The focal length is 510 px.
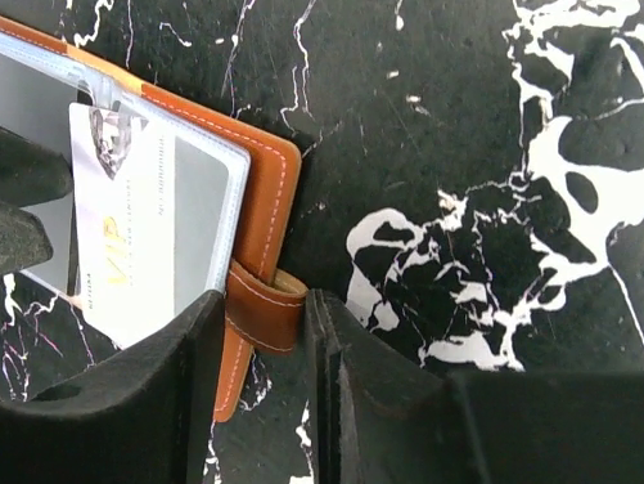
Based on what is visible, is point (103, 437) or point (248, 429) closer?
point (103, 437)

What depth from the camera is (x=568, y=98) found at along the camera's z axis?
10.9 centimetres

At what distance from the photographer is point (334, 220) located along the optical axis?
14.3cm

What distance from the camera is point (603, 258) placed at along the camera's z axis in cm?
11.5

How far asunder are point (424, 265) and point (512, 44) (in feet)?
0.184

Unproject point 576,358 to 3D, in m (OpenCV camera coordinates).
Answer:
(0.061, 0.028, 0.124)

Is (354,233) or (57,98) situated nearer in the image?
(354,233)

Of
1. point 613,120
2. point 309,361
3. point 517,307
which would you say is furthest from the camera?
point 309,361

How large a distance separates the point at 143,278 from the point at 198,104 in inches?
2.49

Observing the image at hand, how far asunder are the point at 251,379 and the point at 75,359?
0.340ft

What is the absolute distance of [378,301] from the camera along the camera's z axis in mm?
144

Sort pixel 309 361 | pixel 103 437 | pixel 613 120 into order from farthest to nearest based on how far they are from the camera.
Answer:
1. pixel 309 361
2. pixel 613 120
3. pixel 103 437

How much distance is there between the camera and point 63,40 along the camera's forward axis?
0.171m

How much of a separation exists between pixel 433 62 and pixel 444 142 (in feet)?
0.061

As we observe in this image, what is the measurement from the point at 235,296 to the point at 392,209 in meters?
0.054

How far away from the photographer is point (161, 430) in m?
0.069

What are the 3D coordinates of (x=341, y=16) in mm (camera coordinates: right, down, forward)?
(5, -56, 125)

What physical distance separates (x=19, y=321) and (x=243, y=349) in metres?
0.145

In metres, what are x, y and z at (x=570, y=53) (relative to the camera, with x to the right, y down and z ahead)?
(0.051, -0.039, 0.106)

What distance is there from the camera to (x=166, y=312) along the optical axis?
0.170 metres

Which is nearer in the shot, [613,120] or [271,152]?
[613,120]

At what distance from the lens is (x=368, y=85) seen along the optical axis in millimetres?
127

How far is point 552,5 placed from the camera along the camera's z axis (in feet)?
0.345
